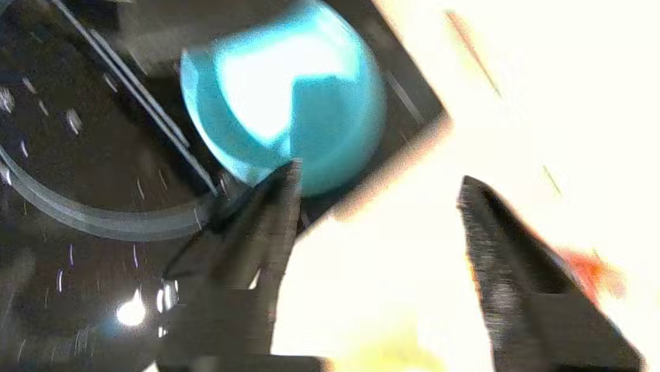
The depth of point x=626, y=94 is 31 cm.
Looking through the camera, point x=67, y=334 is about 27 cm away.
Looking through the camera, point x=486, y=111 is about 34 cm away.
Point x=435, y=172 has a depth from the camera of 32 cm.
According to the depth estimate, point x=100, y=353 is 27 cm from the camera.
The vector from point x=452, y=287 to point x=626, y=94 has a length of 22 cm.
